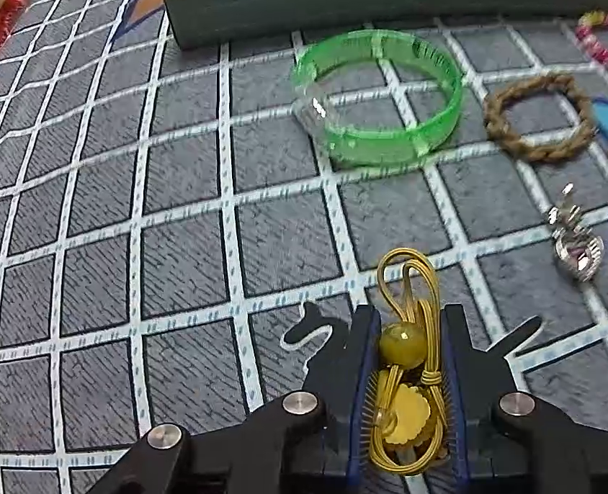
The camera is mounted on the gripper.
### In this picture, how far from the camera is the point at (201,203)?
From the lens, the point at (201,203) is about 0.171 m away.

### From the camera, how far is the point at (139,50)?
The point at (139,50) is at a depth of 0.233 m.

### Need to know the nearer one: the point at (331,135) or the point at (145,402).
Checking the point at (331,135) against the point at (145,402), the one with less depth is the point at (145,402).

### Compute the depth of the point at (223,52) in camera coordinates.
Along the camera's viewing axis, the point at (223,52) is 0.220 m out.

